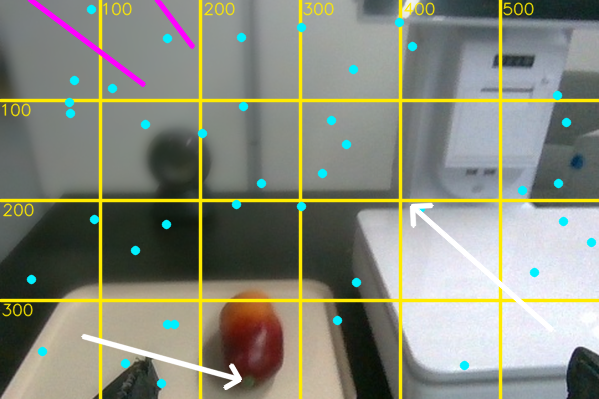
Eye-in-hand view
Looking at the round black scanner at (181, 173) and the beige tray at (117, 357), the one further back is the round black scanner.
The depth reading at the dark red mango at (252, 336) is 0.439 m.
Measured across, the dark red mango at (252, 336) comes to 0.054 m.
